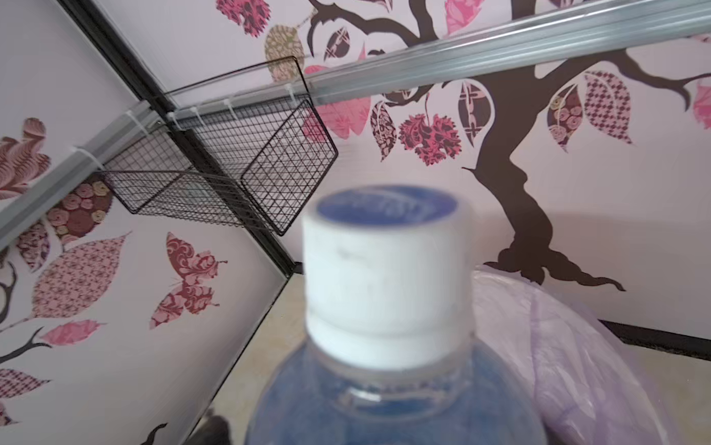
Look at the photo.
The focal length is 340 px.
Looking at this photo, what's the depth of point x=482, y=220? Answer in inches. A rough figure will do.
Looks like 20 inches.

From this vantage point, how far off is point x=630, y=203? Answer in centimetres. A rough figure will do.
It's about 39 centimetres away.

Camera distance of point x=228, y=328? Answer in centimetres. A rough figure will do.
81 centimetres.

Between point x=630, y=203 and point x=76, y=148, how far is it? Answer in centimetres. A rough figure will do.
Around 78 centimetres.

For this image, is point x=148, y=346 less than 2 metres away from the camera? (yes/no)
yes

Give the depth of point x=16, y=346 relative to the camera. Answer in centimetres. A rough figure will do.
Roughly 52 centimetres from the viewpoint.

